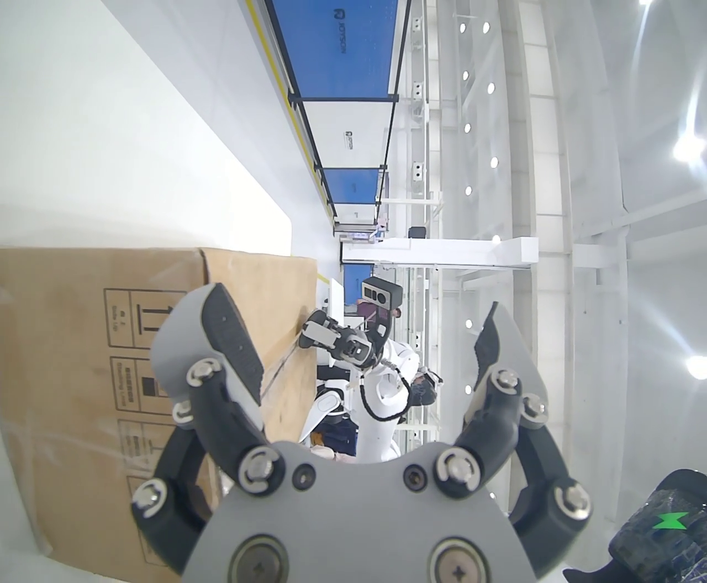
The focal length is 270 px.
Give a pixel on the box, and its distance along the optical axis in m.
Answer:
(72,343), 0.130 m

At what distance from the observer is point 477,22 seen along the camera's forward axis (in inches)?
198.38

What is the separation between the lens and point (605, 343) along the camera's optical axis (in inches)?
157.45

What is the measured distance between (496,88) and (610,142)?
2.565 m

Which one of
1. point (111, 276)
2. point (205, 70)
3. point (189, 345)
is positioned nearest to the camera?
point (189, 345)

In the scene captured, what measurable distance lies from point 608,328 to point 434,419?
13.930 ft

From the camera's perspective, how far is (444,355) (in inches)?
267.74

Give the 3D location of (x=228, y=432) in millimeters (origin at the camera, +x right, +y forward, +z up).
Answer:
(-34, 65, -36)

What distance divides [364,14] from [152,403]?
276.6 centimetres

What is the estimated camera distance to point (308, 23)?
6.368 feet

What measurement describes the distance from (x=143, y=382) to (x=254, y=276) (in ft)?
0.324

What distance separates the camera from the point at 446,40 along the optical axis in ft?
18.412

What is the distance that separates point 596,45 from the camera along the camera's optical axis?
356.5 cm

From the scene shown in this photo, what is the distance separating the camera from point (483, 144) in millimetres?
5645

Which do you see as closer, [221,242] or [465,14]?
[221,242]

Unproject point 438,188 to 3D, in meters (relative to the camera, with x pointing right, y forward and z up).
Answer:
(1.914, 6.532, 2.572)

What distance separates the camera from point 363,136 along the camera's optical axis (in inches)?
130.59

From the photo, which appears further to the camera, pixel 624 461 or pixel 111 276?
pixel 624 461
